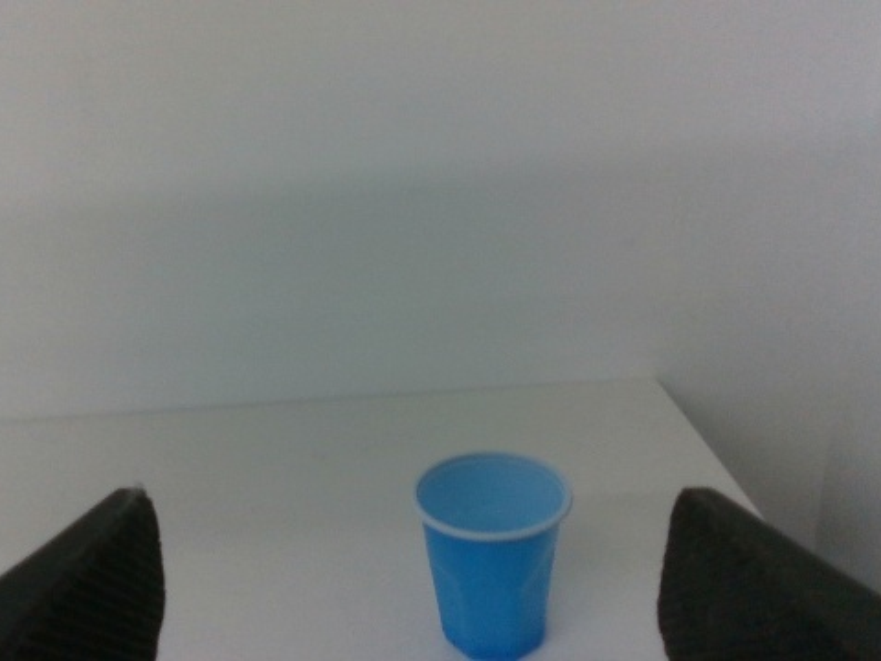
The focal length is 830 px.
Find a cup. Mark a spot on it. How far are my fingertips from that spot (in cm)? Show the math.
Where the fingertips would meet: pixel (408, 558), depth ≈ 11.9 cm
Cup: pixel (492, 553), depth ≈ 34.6 cm
Ahead = object depth − fingertip depth = 34.6 − 11.9 = 22.7 cm
Right of the fingertips ≈ 4.9 cm
Down from the fingertips ≈ 5.9 cm
Distance = √(ahead² + right² + down²) = √(22.7² + 4.9² + 5.9²) = 24.0 cm
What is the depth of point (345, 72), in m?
0.580
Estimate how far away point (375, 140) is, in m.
0.598
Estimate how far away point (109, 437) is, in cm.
63.9
